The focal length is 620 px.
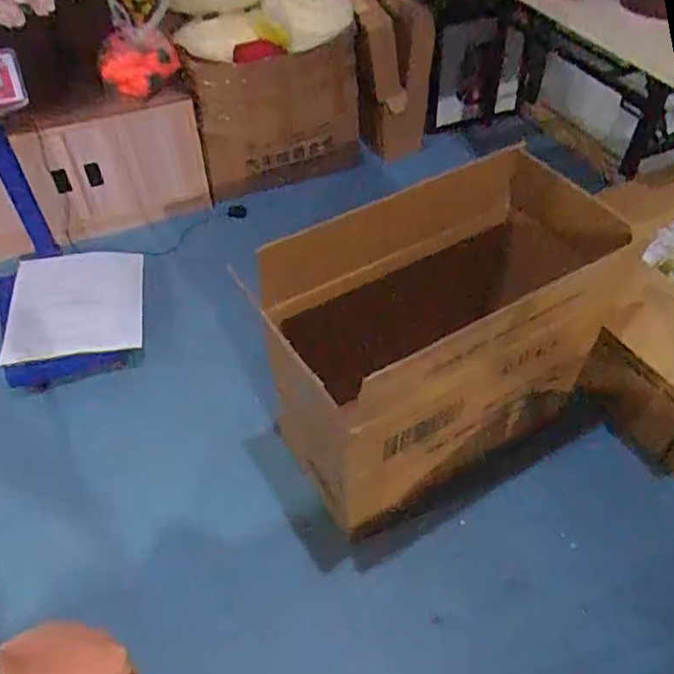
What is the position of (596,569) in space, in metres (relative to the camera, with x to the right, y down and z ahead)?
(0.570, 0.510, 1.353)

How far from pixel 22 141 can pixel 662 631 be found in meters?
2.090

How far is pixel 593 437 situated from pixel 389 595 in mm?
605

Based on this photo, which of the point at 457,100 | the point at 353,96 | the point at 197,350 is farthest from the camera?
the point at 457,100

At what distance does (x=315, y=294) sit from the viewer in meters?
1.337

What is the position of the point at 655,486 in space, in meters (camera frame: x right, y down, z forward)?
(0.711, 0.334, 1.376)

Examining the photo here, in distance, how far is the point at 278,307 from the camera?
4.279ft

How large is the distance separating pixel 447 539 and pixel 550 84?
1.645m

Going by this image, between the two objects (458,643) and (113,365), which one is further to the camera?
(113,365)

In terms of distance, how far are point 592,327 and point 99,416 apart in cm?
133.0

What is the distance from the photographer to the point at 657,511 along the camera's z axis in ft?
4.452

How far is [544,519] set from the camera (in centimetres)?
142.8

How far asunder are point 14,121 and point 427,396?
1404 millimetres

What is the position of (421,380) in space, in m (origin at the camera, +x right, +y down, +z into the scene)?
(0.141, 0.073, 1.034)

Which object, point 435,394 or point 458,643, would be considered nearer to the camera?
point 435,394

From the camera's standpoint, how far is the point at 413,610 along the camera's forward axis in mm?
1381

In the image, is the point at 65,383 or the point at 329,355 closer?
the point at 329,355

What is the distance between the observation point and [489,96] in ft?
8.156

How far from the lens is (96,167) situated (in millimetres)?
2010

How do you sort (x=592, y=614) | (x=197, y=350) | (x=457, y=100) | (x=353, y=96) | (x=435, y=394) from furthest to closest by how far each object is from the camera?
(x=457, y=100) > (x=353, y=96) > (x=197, y=350) > (x=592, y=614) > (x=435, y=394)

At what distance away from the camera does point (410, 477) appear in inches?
50.21

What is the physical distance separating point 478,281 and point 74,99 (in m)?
1.212

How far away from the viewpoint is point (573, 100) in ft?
7.172
